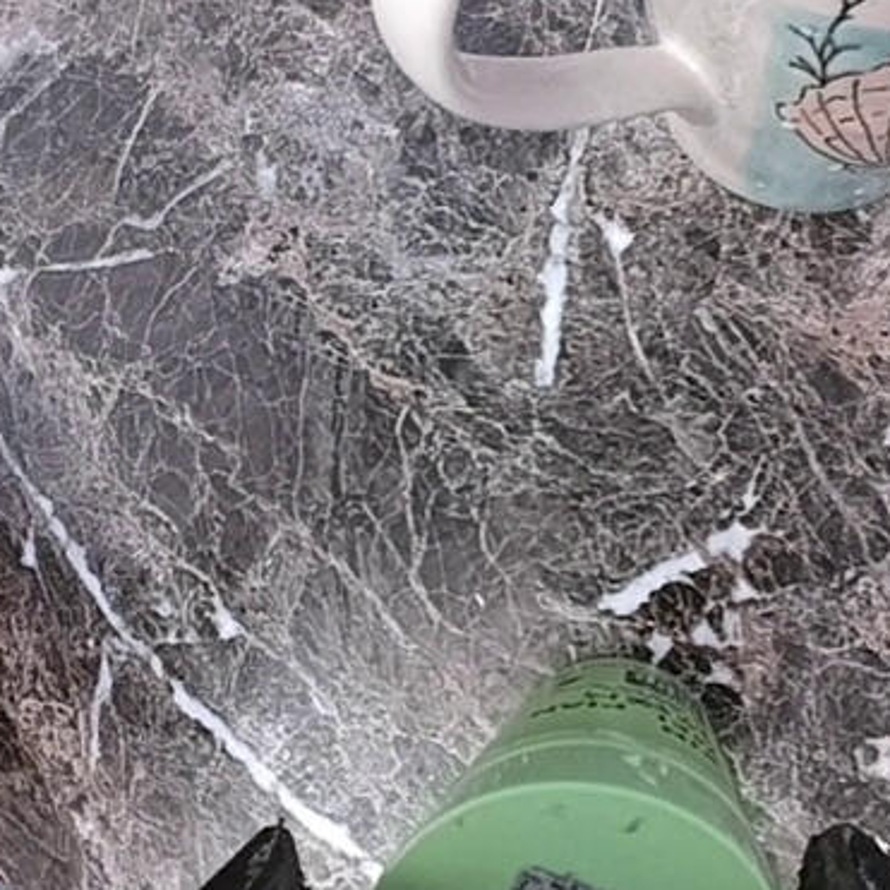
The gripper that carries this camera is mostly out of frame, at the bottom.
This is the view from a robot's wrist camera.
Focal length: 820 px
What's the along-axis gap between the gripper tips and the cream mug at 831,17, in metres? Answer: 0.064 metres more.
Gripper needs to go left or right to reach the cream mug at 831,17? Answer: Right, no doubt.
